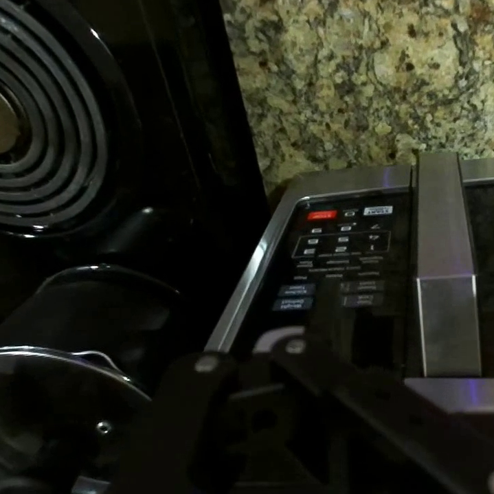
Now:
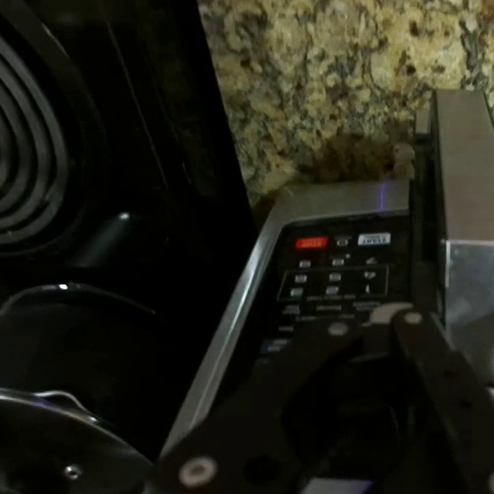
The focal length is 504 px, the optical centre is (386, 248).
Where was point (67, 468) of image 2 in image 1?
[99, 424]
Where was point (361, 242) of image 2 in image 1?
[367, 213]
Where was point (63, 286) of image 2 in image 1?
[95, 267]
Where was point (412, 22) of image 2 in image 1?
[410, 25]
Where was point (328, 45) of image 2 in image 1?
[336, 46]
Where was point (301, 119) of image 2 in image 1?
[312, 113]
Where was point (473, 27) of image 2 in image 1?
[463, 28]
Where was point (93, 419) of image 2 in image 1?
[125, 378]
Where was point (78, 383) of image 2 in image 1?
[110, 346]
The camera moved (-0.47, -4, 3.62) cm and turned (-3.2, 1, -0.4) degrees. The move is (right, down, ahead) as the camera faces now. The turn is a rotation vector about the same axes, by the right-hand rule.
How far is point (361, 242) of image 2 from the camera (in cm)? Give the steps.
Match in image 1: (367, 213)
Lens distortion: small
Without the rotation = (367, 213) rotated by (3.2, -1, 0.4) degrees = (358, 184)
Parallax in y = 184 − 242 = -58 px
Pixels from centre = 184 − 248 = -64 px
Depth = (focal length × move down − pixels from centre × move ahead) ÷ parallax = (504 × (-4) − (-64) × 3.62) ÷ (-58) = (-2016 − (-231.68)) ÷ (-58) = -1784.32 ÷ (-58) = 30.8 cm
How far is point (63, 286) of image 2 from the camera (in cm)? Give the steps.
Match in image 1: (95, 267)
Lens distortion: small
Without the rotation = (95, 267) rotated by (3.2, -1, 0.4) degrees = (83, 237)
Parallax in y = 237 − 286 = -49 px
Pixels from centre = 237 − 248 = -11 px
Depth = (focal length × move down − pixels from centre × move ahead) ÷ parallax = (504 × (-4) − (-11) × 3.62) ÷ (-49) = (-2016 − (-39.82)) ÷ (-49) = -1976.18 ÷ (-49) = 40.3 cm
